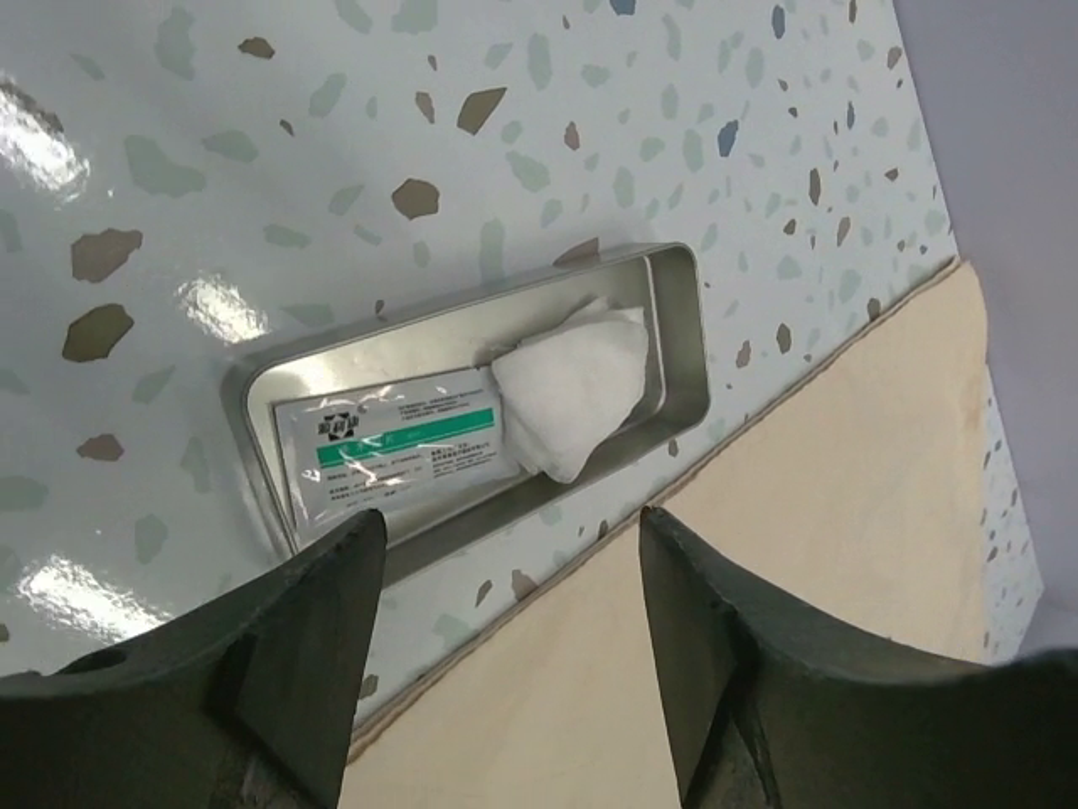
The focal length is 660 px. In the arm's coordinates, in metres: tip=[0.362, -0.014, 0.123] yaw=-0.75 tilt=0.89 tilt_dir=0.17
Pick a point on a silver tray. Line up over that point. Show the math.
Silver tray: at (462, 329)
Going straight down, the gripper lands at: (340, 434)
Offset right in the image ≈ 0.051 m
Offset up in the image ≈ 0.035 m
Image right, in the arm's axes = (cos(yaw), sin(yaw)) = (cos(-0.75), sin(-0.75)) = (0.732, -0.682)
Image up, in the arm's axes = (-sin(yaw), cos(yaw)) = (0.682, 0.732)
Move = offset right * image right + offset up * image up = 0.051 * (0.732, -0.682) + 0.035 * (0.682, 0.732) = (0.061, -0.009) m
Goal = tip + move = (0.362, -0.014) + (0.061, -0.009) = (0.423, -0.023) m
Length of the move = sqrt(0.061^2 + (-0.009)^2) = 0.062 m
Lined up to begin with (within 0.02 m)? 0.062 >= 0.02, so no
